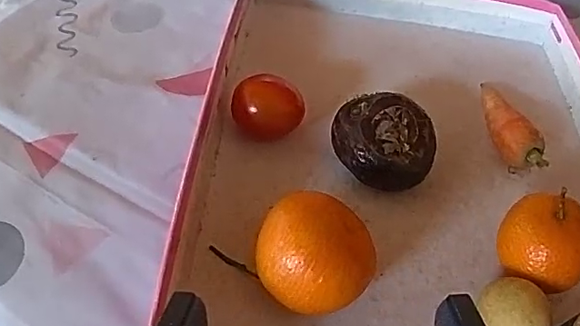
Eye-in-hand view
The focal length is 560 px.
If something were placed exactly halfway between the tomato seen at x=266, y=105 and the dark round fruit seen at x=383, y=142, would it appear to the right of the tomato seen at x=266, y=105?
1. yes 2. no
1.
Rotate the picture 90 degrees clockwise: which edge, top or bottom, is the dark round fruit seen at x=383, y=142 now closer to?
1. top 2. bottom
2.
